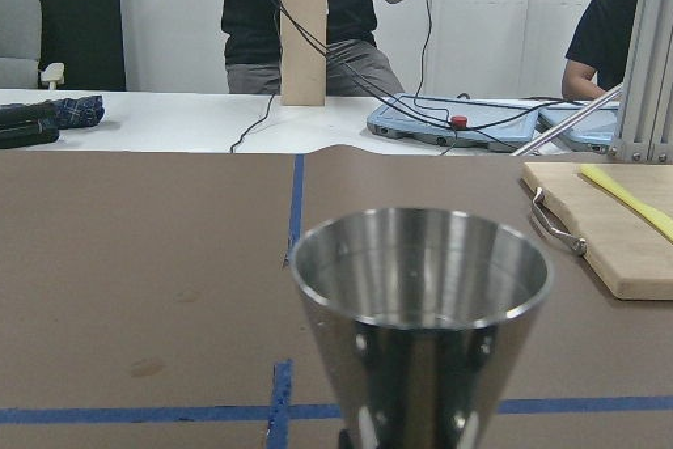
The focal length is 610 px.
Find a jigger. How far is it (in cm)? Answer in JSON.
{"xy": [423, 297], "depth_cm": 15.1}
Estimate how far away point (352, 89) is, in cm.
154.7
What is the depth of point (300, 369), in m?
0.349
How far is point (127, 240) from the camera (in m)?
0.489
